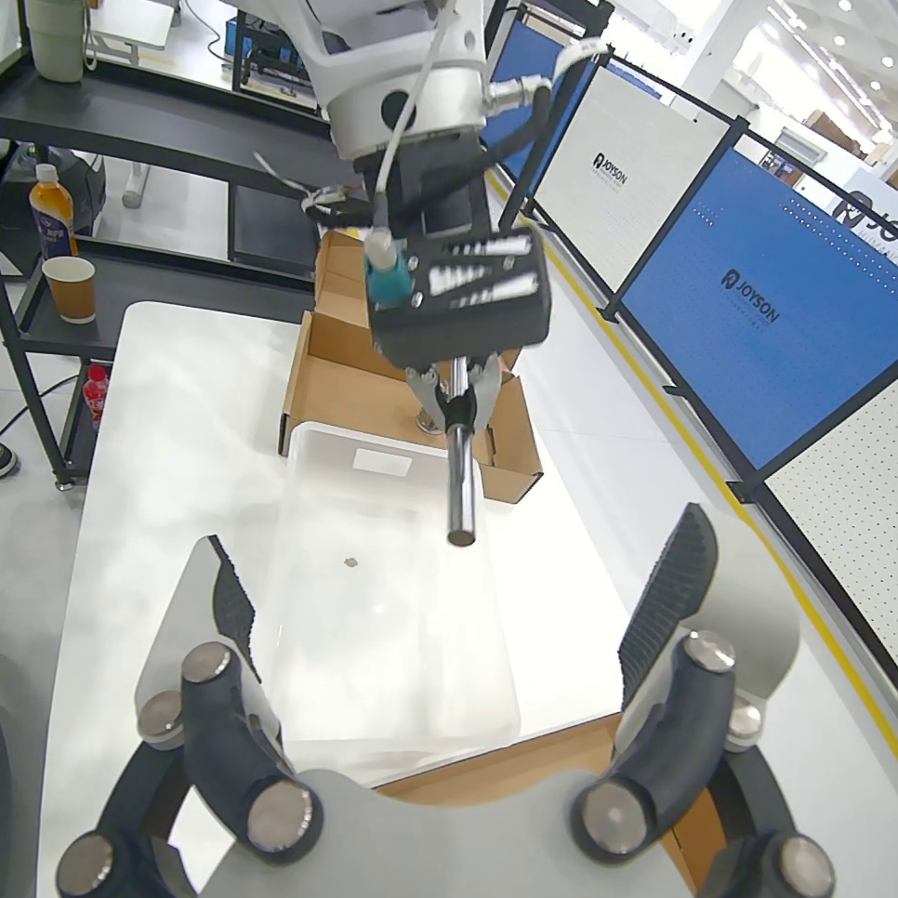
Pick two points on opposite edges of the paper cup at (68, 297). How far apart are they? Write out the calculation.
Real size ≈ 10.3 cm
Edge pixels: (68, 257), (68, 322)
Size in the image = 322 − 257 = 65 px
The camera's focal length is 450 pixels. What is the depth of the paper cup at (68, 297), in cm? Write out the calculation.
Depth = focal length × real size / size in the image = 450 × 10.3 / 65 = 71.3 cm
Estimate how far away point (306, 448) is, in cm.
47.6
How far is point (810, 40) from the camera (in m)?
3.090
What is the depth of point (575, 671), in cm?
48.1
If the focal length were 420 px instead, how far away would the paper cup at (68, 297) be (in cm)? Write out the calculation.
Depth = focal length × real size / size in the image = 420 × 10.3 / 65 = 66.6 cm
